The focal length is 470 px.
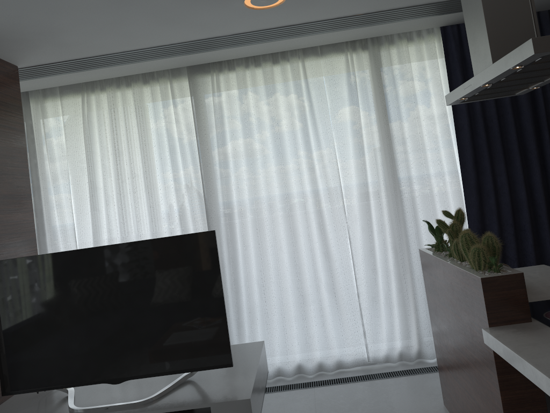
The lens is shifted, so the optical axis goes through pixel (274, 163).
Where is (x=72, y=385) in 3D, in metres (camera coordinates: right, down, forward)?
(-1.05, 1.15, 2.46)

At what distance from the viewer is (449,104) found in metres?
2.73

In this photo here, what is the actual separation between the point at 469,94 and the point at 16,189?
278 cm

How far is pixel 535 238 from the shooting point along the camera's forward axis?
12.1ft

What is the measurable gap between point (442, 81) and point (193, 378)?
284cm

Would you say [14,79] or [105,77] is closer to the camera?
[14,79]

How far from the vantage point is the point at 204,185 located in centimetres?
383

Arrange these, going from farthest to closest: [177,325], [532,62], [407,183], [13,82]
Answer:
[407,183], [13,82], [177,325], [532,62]

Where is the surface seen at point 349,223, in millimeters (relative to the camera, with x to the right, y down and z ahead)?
(592, 472, 3748)

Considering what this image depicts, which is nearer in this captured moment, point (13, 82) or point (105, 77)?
point (13, 82)

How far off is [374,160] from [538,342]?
7.06 ft

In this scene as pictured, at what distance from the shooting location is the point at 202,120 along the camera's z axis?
12.7 ft

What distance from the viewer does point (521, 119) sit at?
3.69 metres

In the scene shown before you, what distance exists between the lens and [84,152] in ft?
13.0

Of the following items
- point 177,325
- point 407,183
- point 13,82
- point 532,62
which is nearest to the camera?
point 532,62

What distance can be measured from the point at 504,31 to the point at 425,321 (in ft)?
7.53

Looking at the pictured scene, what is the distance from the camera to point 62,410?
2.40m

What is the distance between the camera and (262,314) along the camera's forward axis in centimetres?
374

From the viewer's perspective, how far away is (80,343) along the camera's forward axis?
8.14 feet

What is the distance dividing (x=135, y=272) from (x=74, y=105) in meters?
2.05

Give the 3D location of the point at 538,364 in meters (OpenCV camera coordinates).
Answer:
(0.86, 0.65, 1.54)

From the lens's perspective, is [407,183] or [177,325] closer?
[177,325]

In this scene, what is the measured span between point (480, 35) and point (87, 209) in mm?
3186
